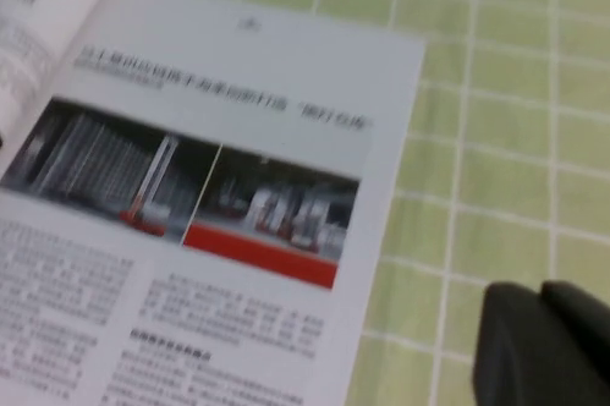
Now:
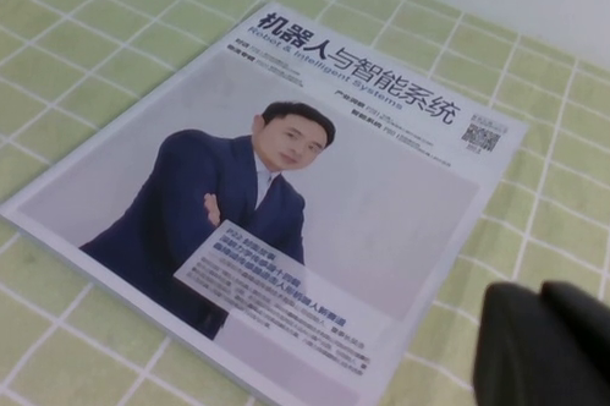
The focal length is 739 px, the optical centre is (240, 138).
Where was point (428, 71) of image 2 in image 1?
[310, 11]
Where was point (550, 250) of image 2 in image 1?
[484, 215]
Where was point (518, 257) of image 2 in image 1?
[448, 237]
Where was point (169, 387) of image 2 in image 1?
out of view
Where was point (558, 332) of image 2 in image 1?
on the gripper
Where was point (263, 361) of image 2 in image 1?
out of view
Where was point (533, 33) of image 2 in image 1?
out of view
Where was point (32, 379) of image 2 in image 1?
out of view
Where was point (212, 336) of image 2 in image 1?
out of view
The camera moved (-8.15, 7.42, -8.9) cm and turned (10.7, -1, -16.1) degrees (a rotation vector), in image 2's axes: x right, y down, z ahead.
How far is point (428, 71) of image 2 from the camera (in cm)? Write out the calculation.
Same point in image 1: (310, 11)
Lens distortion: small
Without the rotation = (310, 11) rotated by (-10.7, 1, 16.1) degrees = (335, 174)
Disparity in y = 174 - 71 = 103 px
Pixels from centre = 174 - 138 = 36 px
Depth = (focal length * move down - pixels from centre * move ahead) / disparity = (739 * 7.42 - 36 * (-8.9)) / 103 = (5483.38 - (-320.4)) / 103 = 5803.78 / 103 = 56.3 cm
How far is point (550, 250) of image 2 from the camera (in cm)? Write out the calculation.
Same point in image 1: (484, 215)
Lens distortion: small
Without the rotation = (484, 215) rotated by (-10.7, 1, 16.1) degrees = (457, 429)
Disparity in y = 429 - 250 = 179 px
Pixels from centre = 429 - 138 = 291 px
Depth = (focal length * move down - pixels from centre * move ahead) / disparity = (739 * 7.42 - 291 * (-8.9)) / 179 = (5483.38 - (-2589.9)) / 179 = 8073.28 / 179 = 45.1 cm
